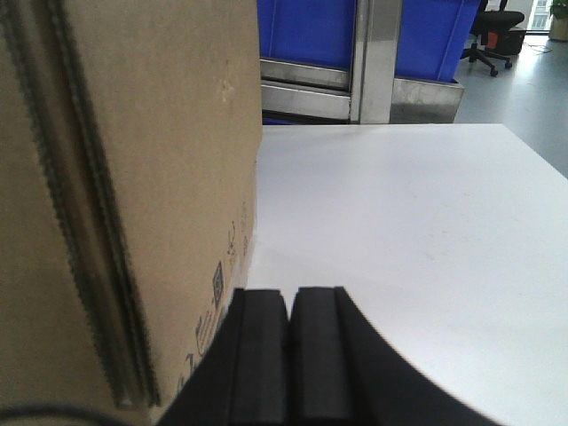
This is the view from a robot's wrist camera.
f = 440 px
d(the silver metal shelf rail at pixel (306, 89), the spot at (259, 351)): 25.9 in.
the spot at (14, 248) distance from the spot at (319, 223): 14.6 in.
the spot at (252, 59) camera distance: 12.1 in.
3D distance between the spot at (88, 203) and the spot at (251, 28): 9.0 in.
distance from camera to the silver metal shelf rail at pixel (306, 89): 27.9 in.
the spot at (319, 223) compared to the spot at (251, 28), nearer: The spot at (251, 28).
